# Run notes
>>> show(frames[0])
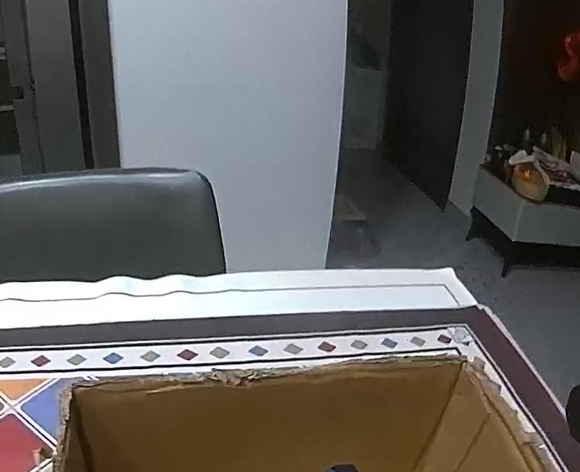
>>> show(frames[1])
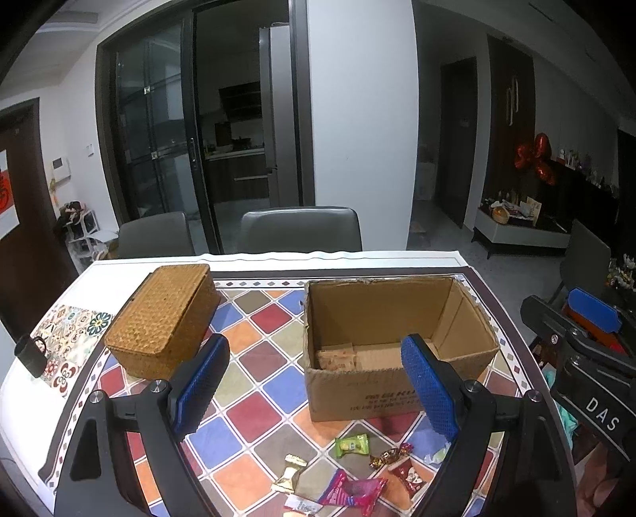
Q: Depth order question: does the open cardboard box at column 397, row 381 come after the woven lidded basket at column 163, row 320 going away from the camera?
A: No
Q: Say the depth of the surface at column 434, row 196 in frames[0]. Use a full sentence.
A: The range from the camera to the surface at column 434, row 196 in frames[0] is 117.6 inches.
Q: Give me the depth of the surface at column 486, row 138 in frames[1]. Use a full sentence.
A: The camera is separated from the surface at column 486, row 138 in frames[1] by 67.0 inches.
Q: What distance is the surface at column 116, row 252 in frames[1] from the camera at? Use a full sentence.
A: The surface at column 116, row 252 in frames[1] appears at a camera distance of 57.3 inches.
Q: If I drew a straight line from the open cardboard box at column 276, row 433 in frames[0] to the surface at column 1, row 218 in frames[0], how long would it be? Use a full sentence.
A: Measured in 3D, the distance from the open cardboard box at column 276, row 433 in frames[0] to the surface at column 1, row 218 in frames[0] is 18.7 inches.
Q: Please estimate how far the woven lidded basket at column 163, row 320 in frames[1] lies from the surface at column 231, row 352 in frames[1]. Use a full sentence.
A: The straight-line distance between the woven lidded basket at column 163, row 320 in frames[1] and the surface at column 231, row 352 in frames[1] is 5.4 inches.
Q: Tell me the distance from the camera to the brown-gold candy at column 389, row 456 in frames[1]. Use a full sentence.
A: The brown-gold candy at column 389, row 456 in frames[1] has a depth from the camera of 9.4 inches.
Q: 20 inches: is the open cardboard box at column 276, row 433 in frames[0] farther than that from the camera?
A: No
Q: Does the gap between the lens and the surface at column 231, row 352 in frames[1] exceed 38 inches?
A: No
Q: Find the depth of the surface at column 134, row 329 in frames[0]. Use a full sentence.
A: Along the camera's viewing axis, the surface at column 134, row 329 in frames[0] is 20.0 inches out.
